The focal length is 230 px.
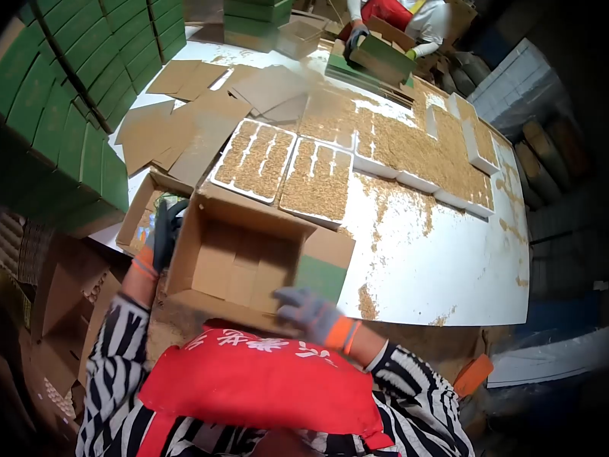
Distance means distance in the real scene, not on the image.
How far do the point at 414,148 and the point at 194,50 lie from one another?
109.1 cm

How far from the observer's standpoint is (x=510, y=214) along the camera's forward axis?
0.950 m

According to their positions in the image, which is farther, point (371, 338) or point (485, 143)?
point (485, 143)

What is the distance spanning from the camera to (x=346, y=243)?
0.630m

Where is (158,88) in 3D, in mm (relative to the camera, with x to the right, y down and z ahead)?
(-608, -576, 698)

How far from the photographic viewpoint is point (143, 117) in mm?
654

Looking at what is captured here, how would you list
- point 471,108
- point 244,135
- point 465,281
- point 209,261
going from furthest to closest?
point 471,108, point 465,281, point 244,135, point 209,261

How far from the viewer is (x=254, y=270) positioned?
0.555m

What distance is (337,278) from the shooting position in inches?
23.61

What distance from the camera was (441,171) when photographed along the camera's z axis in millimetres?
763

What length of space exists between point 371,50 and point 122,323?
3.815ft

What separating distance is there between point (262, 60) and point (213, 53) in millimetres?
251

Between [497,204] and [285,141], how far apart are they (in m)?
1.144

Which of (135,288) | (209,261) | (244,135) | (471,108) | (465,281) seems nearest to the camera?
(135,288)

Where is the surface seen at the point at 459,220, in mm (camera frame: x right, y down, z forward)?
(656, -28, 830)

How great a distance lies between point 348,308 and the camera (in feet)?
2.122

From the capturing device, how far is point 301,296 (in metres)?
0.398

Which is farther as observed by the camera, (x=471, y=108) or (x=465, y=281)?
(x=471, y=108)

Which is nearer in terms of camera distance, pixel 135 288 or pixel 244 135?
pixel 135 288

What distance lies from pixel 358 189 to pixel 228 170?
16.41 inches

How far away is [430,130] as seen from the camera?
2.908 feet

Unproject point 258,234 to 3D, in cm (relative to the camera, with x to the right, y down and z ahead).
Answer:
(-10.9, 1.4, 54.6)

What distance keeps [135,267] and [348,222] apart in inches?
23.28
